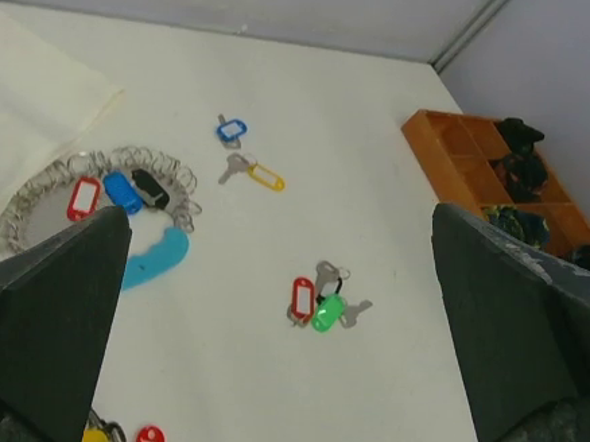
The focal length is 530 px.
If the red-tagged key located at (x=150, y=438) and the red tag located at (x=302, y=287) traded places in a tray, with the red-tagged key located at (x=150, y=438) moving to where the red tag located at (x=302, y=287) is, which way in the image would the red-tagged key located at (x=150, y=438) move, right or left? right
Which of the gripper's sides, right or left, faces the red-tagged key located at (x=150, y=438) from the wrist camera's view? left
